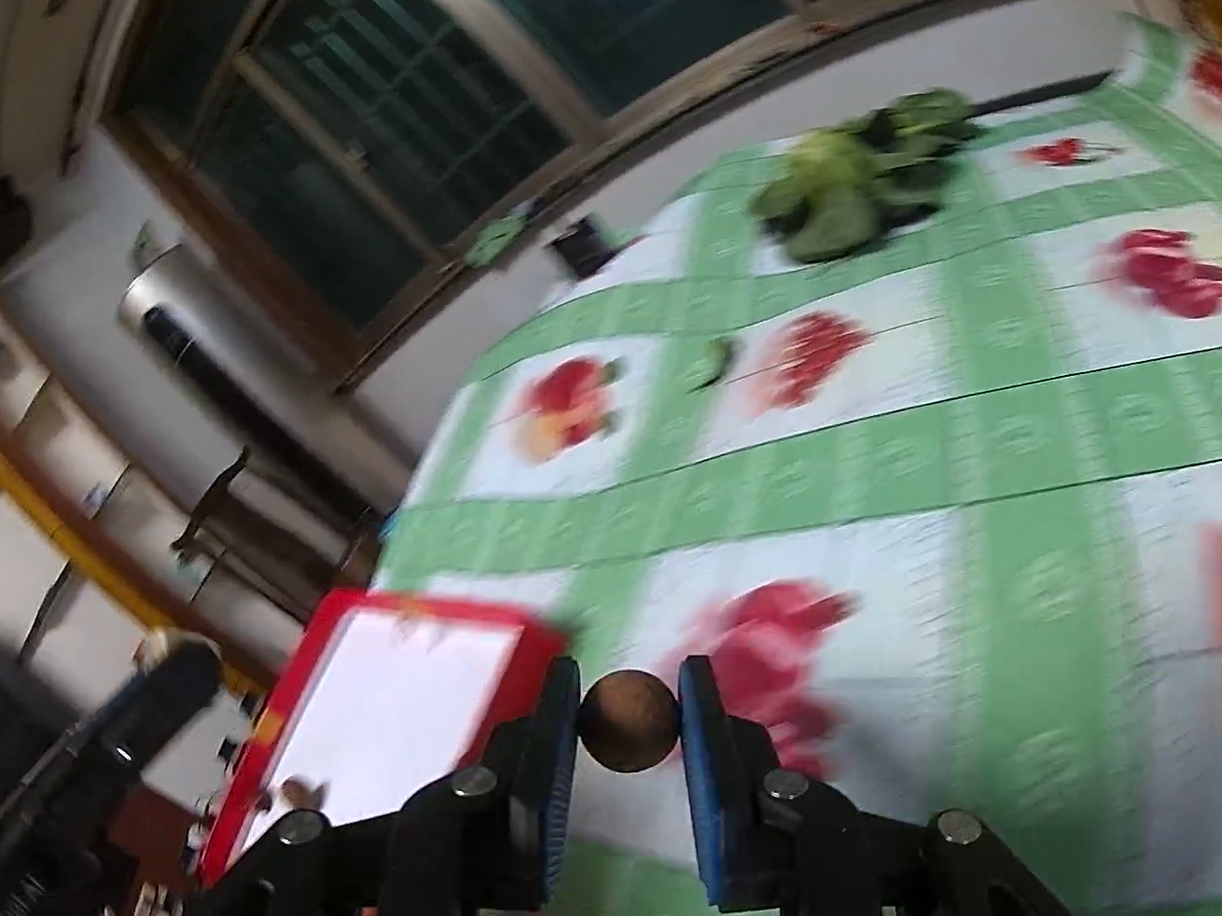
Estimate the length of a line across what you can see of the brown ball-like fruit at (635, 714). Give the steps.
True span ≈ 2.1 cm
Edge pixels: (593, 756), (664, 686)
Span in the image = √((664 - 593)² + (756 - 686)²) = 100 px
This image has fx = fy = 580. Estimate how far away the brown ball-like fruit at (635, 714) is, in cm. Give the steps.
Depth = focal length · true span / span in the image = 580 · 2.1 / 100 = 12.2 cm
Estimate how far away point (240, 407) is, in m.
1.523
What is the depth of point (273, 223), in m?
1.560
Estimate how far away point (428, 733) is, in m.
0.276
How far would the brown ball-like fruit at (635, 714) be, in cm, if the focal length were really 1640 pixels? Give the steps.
Depth = focal length · true span / span in the image = 1640 · 2.1 / 100 = 34.4 cm
